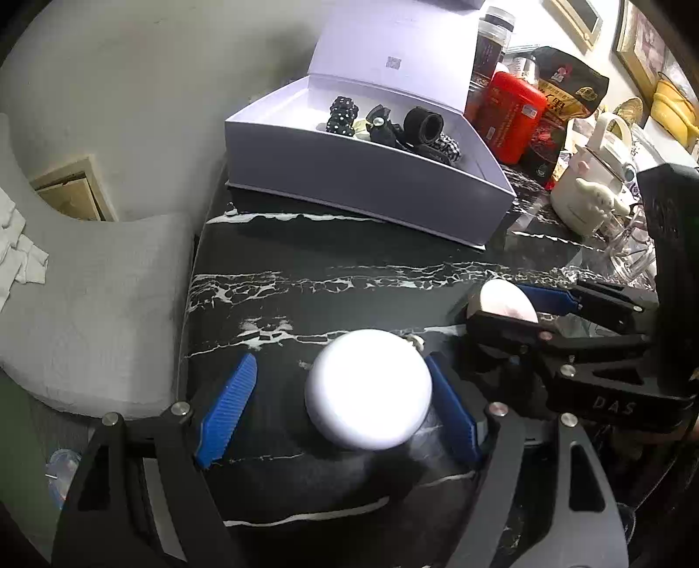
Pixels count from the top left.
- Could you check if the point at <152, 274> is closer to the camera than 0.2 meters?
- no
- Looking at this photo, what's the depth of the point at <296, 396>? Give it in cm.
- 11.8 centimeters
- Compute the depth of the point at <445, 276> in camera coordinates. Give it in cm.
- 17.9 centimeters
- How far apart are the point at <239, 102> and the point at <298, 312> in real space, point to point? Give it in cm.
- 50.0 centimeters
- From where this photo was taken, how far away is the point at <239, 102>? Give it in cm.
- 42.5 centimeters
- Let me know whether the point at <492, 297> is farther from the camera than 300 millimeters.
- no
